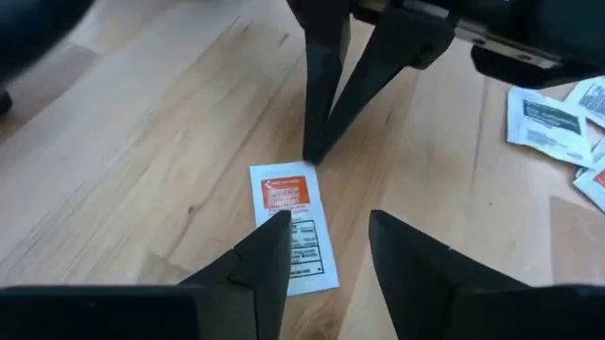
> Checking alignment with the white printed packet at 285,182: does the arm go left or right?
left
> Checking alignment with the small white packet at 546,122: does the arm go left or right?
right
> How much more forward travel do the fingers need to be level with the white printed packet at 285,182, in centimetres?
about 4.8 cm
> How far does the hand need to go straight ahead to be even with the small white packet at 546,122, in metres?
about 0.103 m
